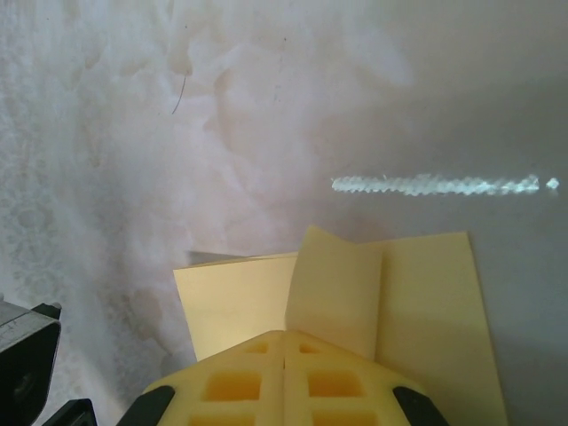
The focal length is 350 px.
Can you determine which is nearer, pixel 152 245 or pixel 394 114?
pixel 394 114

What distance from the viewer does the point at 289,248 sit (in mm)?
90

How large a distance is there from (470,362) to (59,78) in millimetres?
221

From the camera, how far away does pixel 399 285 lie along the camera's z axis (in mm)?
71

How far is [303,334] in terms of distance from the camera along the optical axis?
0.088 meters

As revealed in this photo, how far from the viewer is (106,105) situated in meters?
0.151

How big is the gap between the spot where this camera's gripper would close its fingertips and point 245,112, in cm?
6.4

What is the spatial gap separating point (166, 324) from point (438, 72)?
0.132 meters

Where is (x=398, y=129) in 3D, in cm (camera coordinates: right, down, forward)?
(2.2, -1.7, 6.7)

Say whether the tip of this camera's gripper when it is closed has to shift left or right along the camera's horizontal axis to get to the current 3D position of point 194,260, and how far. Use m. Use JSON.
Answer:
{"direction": "left", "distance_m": 0.032}

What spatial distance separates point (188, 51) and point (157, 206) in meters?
0.057

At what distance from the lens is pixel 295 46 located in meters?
0.080

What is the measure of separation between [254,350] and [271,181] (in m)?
0.041

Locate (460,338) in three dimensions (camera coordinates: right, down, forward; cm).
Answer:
(3.3, 2.3, 6.4)

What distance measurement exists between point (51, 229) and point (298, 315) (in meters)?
0.222

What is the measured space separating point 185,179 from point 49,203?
0.169 m

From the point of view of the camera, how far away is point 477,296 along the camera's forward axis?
6.1 centimetres

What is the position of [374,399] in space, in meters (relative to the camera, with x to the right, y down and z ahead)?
(0.015, 0.031, 0.059)

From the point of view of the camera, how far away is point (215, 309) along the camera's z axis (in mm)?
114

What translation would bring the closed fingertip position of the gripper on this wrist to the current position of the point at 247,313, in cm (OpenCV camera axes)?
(-1.2, -0.6, 1.0)

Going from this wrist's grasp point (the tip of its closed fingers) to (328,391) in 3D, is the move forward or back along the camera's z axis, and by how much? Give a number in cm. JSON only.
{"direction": "back", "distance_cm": 2.2}

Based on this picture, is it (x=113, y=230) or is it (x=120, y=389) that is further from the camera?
(x=120, y=389)

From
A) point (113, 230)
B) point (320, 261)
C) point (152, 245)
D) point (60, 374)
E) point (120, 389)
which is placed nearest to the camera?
point (320, 261)

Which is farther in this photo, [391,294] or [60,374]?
[60,374]

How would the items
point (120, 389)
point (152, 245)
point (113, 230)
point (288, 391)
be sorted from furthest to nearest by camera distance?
1. point (120, 389)
2. point (113, 230)
3. point (152, 245)
4. point (288, 391)

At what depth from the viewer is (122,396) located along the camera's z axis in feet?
0.635

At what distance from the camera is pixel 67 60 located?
17.4cm
